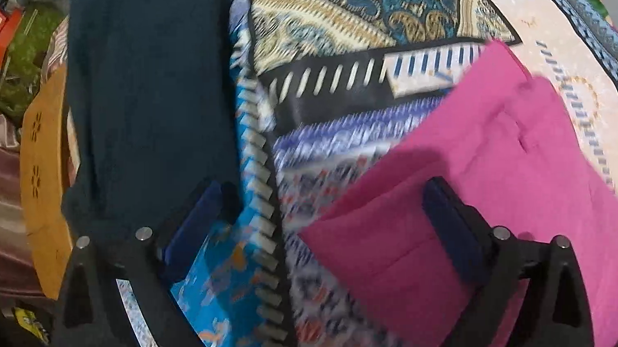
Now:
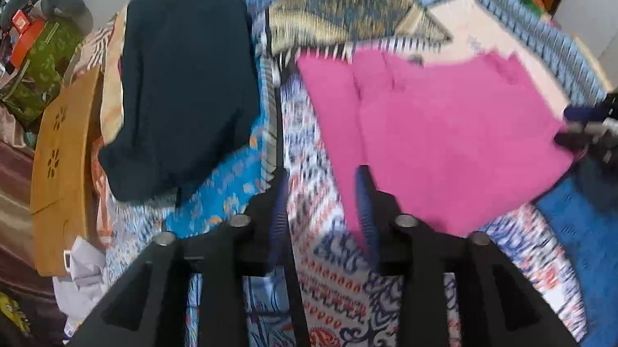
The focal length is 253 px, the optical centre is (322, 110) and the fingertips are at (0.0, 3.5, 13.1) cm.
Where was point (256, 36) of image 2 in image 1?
[235, 29]
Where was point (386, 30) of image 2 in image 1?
[446, 30]
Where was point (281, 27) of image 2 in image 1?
[272, 22]
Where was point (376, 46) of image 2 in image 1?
[434, 60]
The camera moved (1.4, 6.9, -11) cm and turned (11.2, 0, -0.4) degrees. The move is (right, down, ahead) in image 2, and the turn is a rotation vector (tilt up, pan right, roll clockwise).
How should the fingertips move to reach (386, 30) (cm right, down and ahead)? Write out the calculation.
Same point in image 1: (446, 30)
Lens distortion: too large to triangulate
Estimated depth ~ 27.8 cm
Right of the camera ~ 7.6 cm
Down from the camera ~ -9.4 cm
From the fingertips = (right, down, depth) - fingertips = (7.6, -9.4, 27.8) - (0.0, 3.5, 13.1) = (7.6, -12.9, 14.7) cm
Between the fingers? no
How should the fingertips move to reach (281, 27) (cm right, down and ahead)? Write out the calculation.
Same point in image 1: (272, 22)
Lens distortion: small
Without the rotation = (272, 22) rotated by (-11.2, 0, 0.4) degrees = (275, 74)
Disparity in y = 74 - 27 = 47 px
Pixels from centre = 74 - 110 = -36 px
Depth = (focal length * move down - pixels from centre * move ahead) / disparity = (253 * 6.9 - (-36) * (-11)) / 47 = (1745.7 - 396) / 47 = 1349.7 / 47 = 28.7 cm
Right of the camera ~ -4.9 cm
Down from the camera ~ -10.0 cm
From the fingertips = (right, down, depth) - fingertips = (-4.9, -10.0, 28.7) - (0.0, 3.5, 13.1) = (-4.9, -13.5, 15.6) cm
Between the fingers? no
